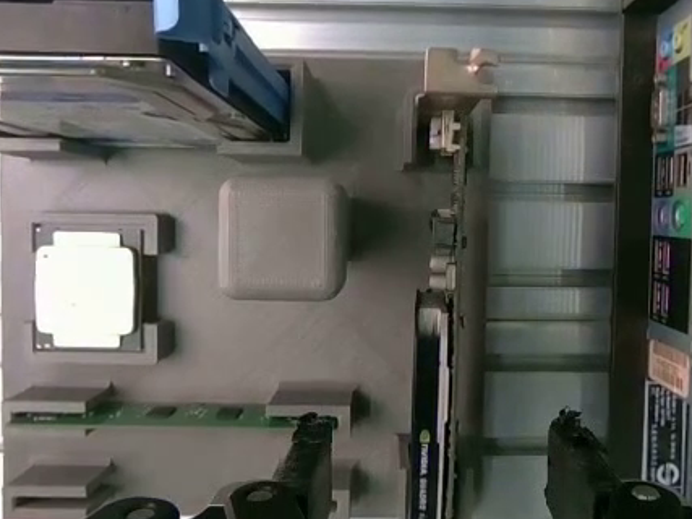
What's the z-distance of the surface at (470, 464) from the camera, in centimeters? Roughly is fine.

29 centimeters.

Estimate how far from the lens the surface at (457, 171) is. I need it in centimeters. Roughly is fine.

21 centimeters.

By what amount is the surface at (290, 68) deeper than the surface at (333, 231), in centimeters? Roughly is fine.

10 centimeters.

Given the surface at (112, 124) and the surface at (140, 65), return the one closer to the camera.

The surface at (140, 65).

